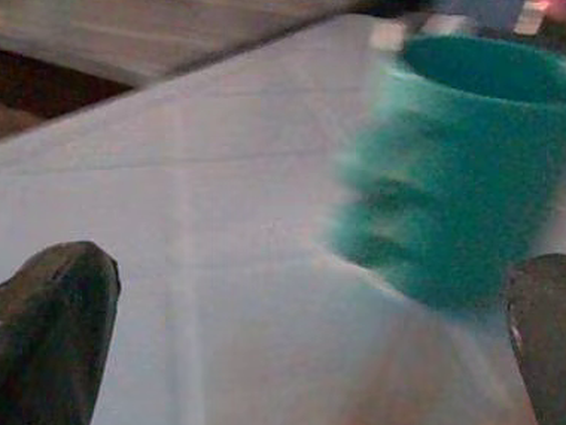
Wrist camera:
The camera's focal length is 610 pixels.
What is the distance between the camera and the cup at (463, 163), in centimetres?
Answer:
Approximately 19.6 centimetres
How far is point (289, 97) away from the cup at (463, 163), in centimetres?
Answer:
Approximately 25.4 centimetres
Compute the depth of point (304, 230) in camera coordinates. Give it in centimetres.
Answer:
Approximately 28.0 centimetres
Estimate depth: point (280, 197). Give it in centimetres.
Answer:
Approximately 30.5 centimetres
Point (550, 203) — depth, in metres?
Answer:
Approximately 0.206 metres
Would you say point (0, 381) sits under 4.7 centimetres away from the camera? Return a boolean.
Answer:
False
